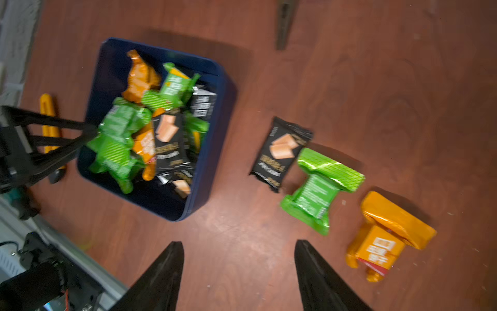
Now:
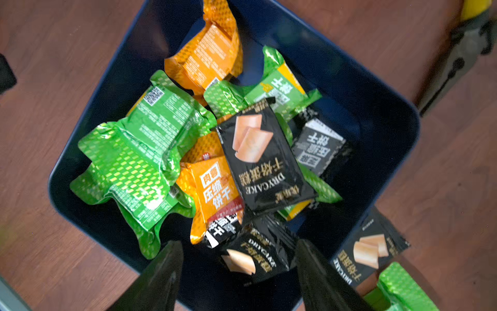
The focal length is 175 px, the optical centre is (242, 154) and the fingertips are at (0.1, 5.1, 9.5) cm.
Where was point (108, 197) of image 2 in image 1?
[105, 166]
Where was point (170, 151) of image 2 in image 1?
[126, 133]
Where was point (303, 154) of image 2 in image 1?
[196, 111]
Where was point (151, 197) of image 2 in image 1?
[123, 160]
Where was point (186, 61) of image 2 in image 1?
[129, 87]
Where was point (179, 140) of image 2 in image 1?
[130, 126]
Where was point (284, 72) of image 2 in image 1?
[175, 72]
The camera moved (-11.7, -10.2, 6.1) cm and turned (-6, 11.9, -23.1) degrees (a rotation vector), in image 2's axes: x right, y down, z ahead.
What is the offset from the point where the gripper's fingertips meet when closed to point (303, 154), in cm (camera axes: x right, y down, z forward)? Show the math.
Same point in image 1: (196, 111)
Lens distortion: small
Without the rotation = (196, 111) rotated by (6, -11.9, 23.1) degrees = (180, 63)
Parallax in x = 180 - 303 = -123 px
Pixels from centre = 180 - 242 = -62 px
Depth = (focal length * move right - pixels from centre * move ahead) / parallax = (175 * (-11.7) - (-62) * 6.1) / (-123) = (-2047.5 - (-378.2)) / (-123) = -1669.3 / (-123) = 13.6 cm
Right of the camera = (x - centre x) * depth / focal length = (303 - 242) * 13.6 / 175 = 4.7 cm
Down from the camera = (y - centre y) * depth / focal length = (154 - 154) * 13.6 / 175 = 0.0 cm
Offset = (right, down, depth) - fingertips = (4.7, 0.0, 13.6) - (0.1, 5.1, 9.5) = (4.6, -5.1, 4.1) cm
Is that point where the fingertips would close? no
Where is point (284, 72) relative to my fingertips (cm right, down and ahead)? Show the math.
Same point in image 1: (175, 72)
Lens distortion: small
Without the rotation = (175, 72) rotated by (6, -11.9, 23.1) degrees = (174, 9)
Parallax in x = 174 - 284 = -110 px
Pixels from centre = 174 - 242 = -68 px
Depth = (focal length * move right - pixels from centre * move ahead) / parallax = (175 * (-11.7) - (-68) * 6.1) / (-110) = (-2047.5 - (-414.8)) / (-110) = -1632.7 / (-110) = 14.8 cm
Right of the camera: about 3.7 cm
Down from the camera: about -6.5 cm
Offset = (right, down, depth) - fingertips = (3.7, -6.5, 14.8) - (0.1, 5.1, 9.5) = (3.6, -11.6, 5.3) cm
Is that point where the fingertips would close? no
